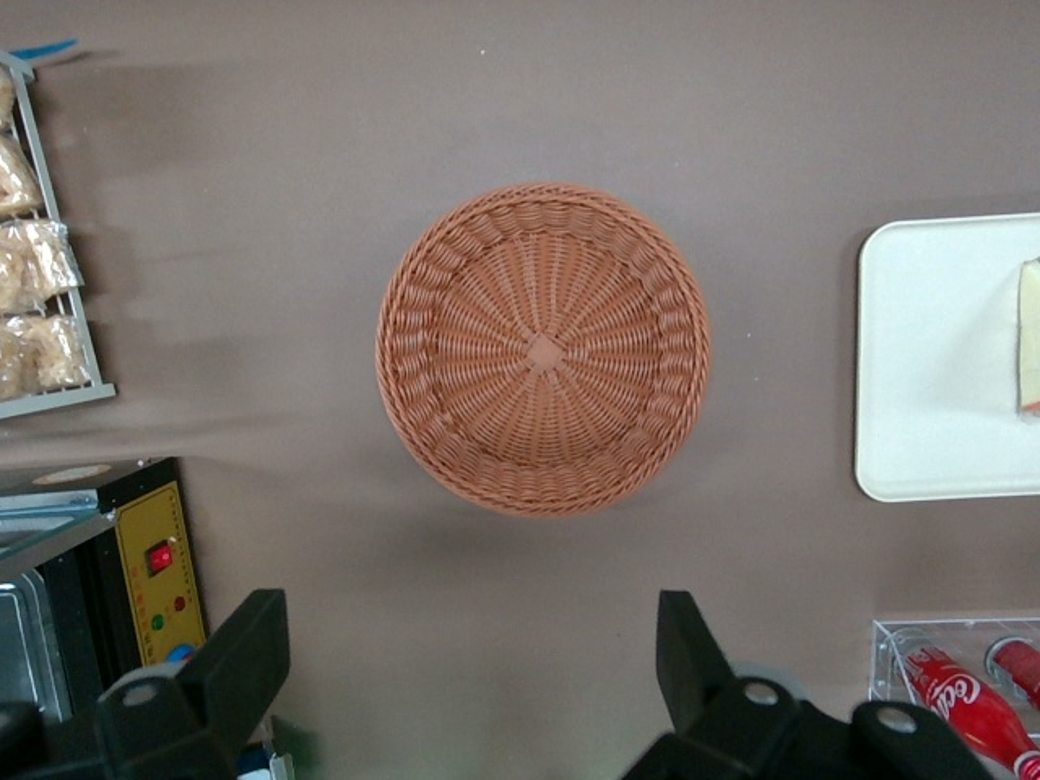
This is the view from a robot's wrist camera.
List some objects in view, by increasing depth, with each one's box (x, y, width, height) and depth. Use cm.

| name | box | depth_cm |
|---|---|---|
| red soda bottle | [897, 635, 143, 145] | 52.5 |
| black and yellow machine | [0, 458, 206, 264] | 52.7 |
| plastic wrapped bread | [0, 239, 32, 75] | 56.2 |
| plastic wrapped bread | [0, 219, 83, 83] | 56.8 |
| plastic wrapped bread | [0, 328, 37, 73] | 57.3 |
| plastic wrapped bread | [6, 315, 85, 77] | 58.1 |
| round wicker basket | [377, 184, 333, 333] | 59.3 |
| white rectangular tray | [856, 214, 184, 288] | 60.1 |

